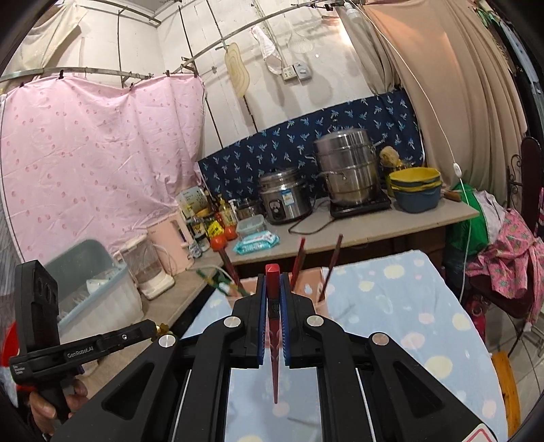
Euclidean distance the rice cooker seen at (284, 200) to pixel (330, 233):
318 mm
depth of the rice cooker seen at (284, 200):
1025 mm
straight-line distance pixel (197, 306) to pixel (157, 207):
641 mm
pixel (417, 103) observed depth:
760 mm
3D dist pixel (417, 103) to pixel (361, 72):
444 mm
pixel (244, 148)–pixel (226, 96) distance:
443 mm
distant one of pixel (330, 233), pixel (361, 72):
pixel (361, 72)
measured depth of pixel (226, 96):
1251 mm
